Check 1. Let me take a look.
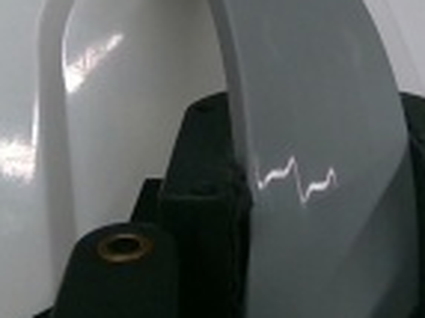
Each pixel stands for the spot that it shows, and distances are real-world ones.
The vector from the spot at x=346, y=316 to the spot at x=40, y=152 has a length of 5 in.
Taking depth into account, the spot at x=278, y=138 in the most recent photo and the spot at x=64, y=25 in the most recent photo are 6 in apart.
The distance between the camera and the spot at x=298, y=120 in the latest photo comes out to 3 in.
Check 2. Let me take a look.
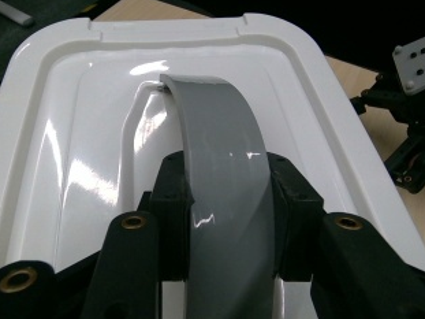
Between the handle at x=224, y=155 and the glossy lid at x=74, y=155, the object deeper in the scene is the glossy lid.
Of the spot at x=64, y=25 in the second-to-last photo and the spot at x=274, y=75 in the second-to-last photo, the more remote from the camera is the spot at x=64, y=25 in the second-to-last photo.
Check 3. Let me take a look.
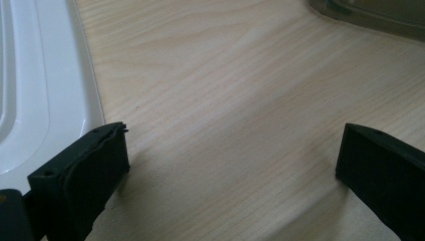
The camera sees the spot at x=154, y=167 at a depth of 4 in.
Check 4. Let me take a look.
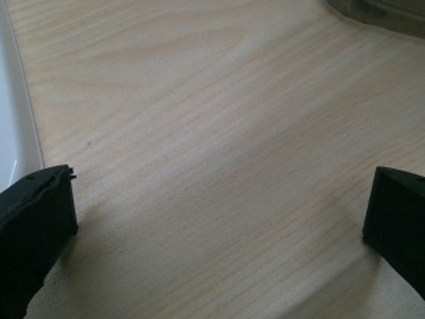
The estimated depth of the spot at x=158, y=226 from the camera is 4 in.
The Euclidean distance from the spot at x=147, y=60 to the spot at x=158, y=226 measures 3 in.
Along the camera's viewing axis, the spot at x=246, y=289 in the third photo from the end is 3 in out.
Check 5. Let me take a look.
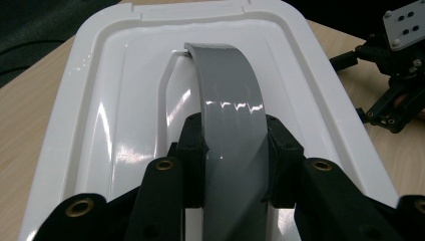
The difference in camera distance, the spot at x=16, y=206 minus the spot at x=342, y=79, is -3 in.
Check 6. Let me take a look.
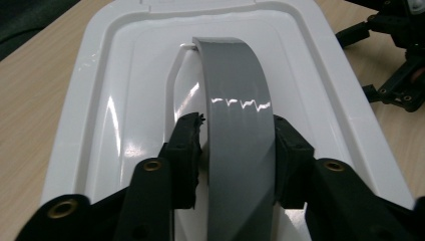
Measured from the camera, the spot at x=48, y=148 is 10 in away.
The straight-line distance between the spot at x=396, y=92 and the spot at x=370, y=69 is 4 in.
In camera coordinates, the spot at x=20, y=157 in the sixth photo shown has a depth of 10 in.
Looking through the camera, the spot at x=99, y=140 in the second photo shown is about 8 in away.
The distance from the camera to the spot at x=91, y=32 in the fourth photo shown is 5 in.
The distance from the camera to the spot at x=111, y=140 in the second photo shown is 8 in.
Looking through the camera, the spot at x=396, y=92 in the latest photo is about 9 in away.
